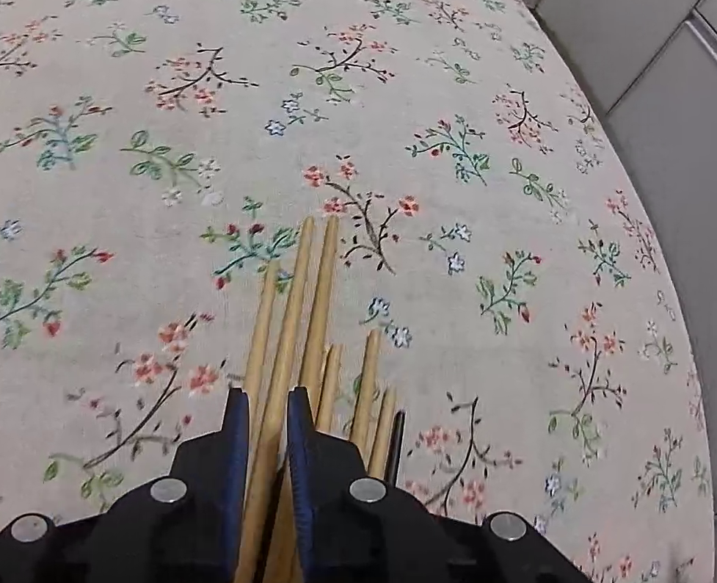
Distance of the spot at (492, 131) from the lens? I need it in centimetres. about 24.5cm
Let me know the depth of the spot at (230, 521). I need it in centimetres. about 7.2cm
how about the spot at (478, 146), is it farther than 56cm from the camera nope
Is the spot at (177, 185) nearer the camera than the spot at (328, 103) is? yep
Report the depth value at the spot at (89, 162). I need it in centimetres. about 16.1cm
Measure the straight-line distance from the spot at (328, 103) to the spot at (89, 162). I need it in centimetres. about 11.8cm
